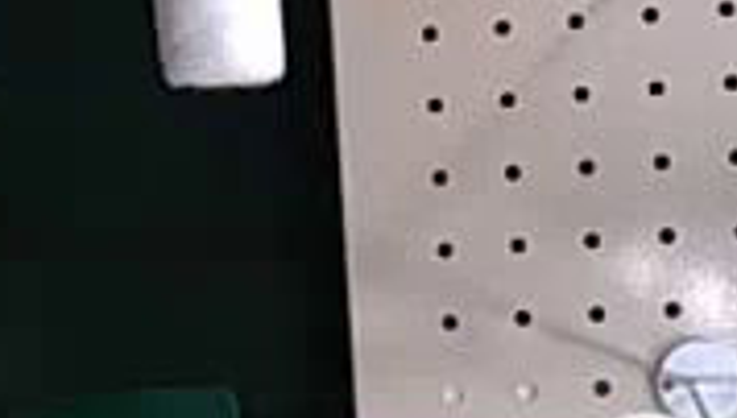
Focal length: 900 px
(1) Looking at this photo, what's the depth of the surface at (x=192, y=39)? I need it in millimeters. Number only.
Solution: 283
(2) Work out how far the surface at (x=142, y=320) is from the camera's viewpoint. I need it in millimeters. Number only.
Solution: 401
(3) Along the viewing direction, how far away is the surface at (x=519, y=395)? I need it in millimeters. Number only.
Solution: 357
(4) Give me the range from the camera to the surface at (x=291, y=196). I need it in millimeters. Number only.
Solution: 391
